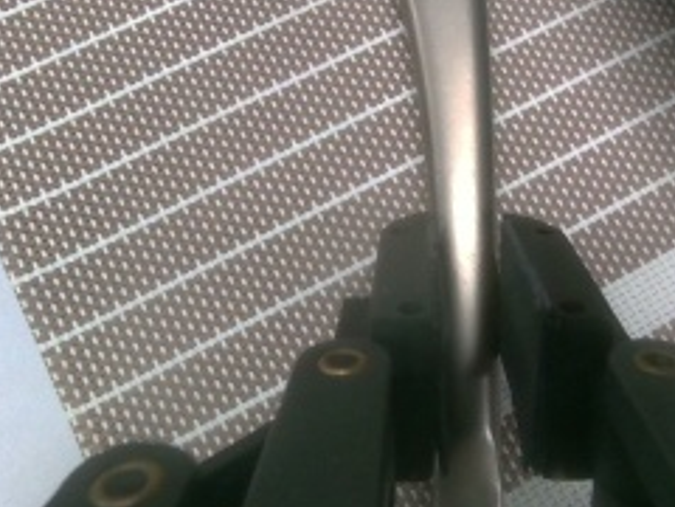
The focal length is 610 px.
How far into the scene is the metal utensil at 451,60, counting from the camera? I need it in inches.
3.9 in
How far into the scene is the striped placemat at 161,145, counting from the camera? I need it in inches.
4.6 in
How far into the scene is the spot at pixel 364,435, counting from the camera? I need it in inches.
2.3 in
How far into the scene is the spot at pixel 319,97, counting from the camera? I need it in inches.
4.6 in
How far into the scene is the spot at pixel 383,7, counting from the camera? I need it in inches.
4.7 in
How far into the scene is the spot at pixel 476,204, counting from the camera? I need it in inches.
3.7 in
